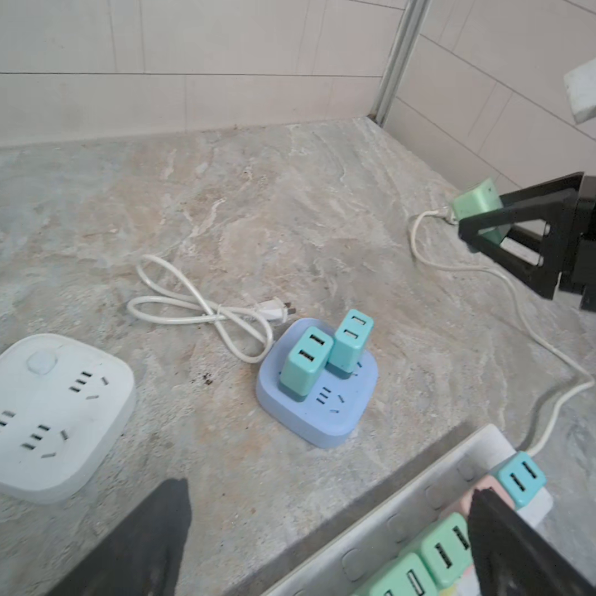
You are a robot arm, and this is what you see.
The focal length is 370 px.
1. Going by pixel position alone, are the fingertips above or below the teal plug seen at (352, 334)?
below
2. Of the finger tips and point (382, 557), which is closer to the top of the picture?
the finger tips
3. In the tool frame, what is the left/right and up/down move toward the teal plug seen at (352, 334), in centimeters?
2.4 cm right, 9.7 cm down
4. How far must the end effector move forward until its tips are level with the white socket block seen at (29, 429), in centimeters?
12.4 cm
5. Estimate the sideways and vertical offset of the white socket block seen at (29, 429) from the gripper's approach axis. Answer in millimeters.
198 mm left, 107 mm down
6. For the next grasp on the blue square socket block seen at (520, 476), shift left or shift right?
right
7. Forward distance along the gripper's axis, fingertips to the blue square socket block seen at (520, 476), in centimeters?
12.7 cm
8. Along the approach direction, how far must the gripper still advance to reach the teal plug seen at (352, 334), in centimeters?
21.1 cm
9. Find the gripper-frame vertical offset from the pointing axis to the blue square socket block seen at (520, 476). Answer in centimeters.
16.0 cm down
